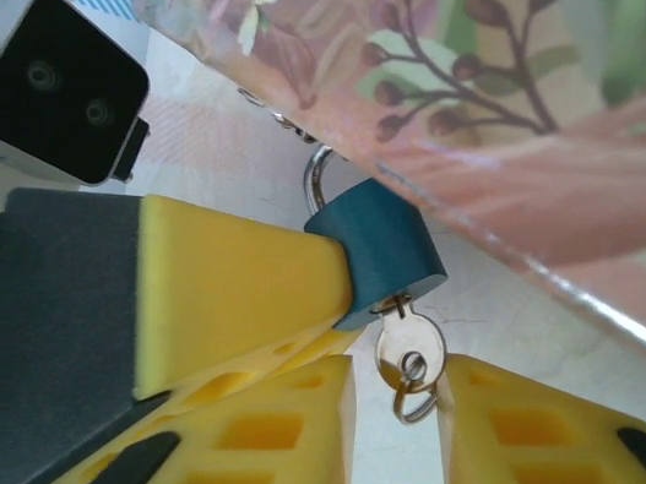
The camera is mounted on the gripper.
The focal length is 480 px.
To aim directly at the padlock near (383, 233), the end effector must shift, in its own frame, up.
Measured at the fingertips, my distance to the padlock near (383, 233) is 1.1in.
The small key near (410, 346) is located 0.3in from the end effector's fingertips.
